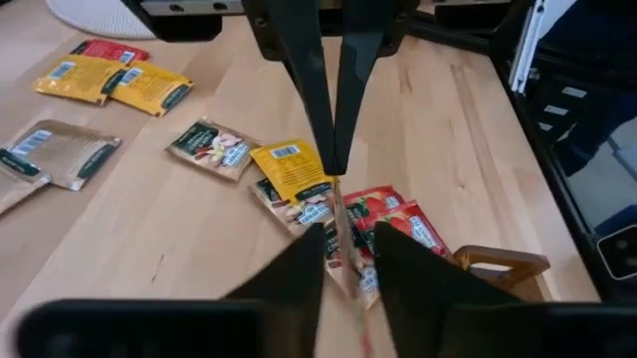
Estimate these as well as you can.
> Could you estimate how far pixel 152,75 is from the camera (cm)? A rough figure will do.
36
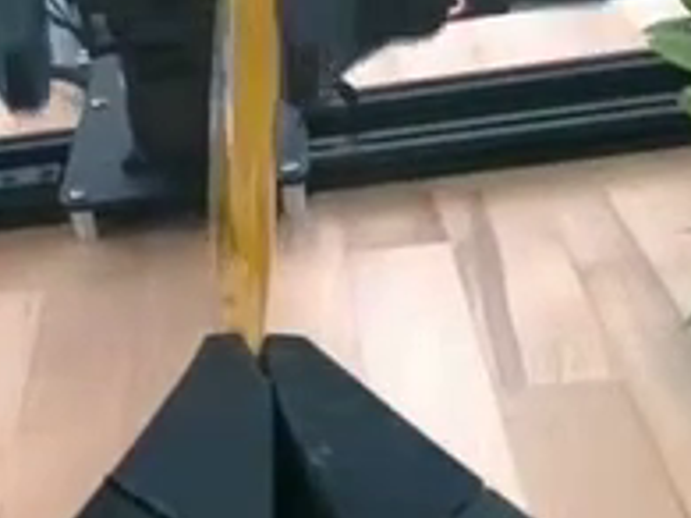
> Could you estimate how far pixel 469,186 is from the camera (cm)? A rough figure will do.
59
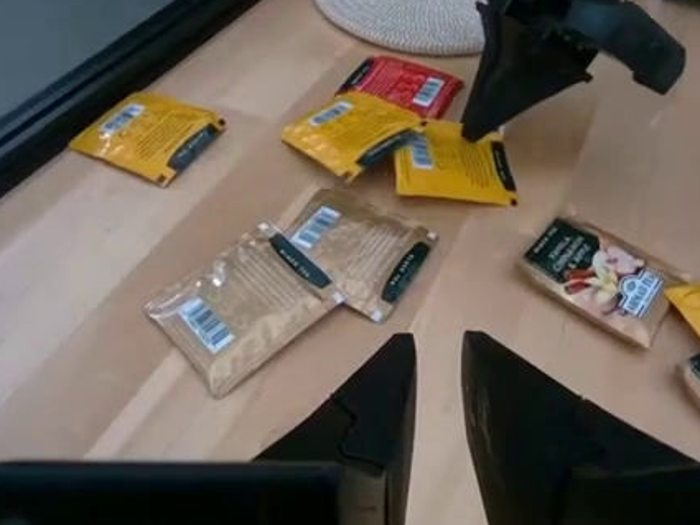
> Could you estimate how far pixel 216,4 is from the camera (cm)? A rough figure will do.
42
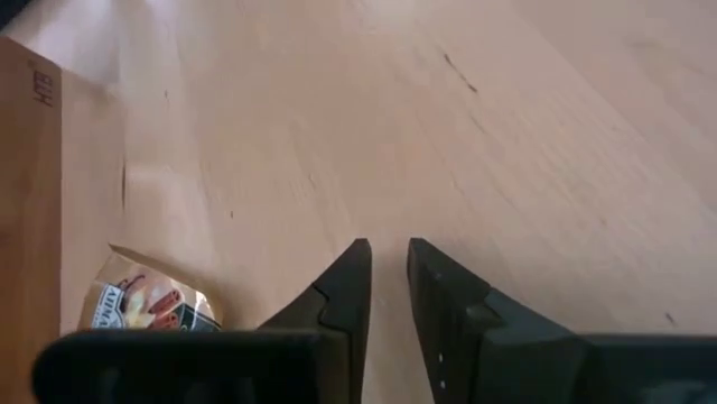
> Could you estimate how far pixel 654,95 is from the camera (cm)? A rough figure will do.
9
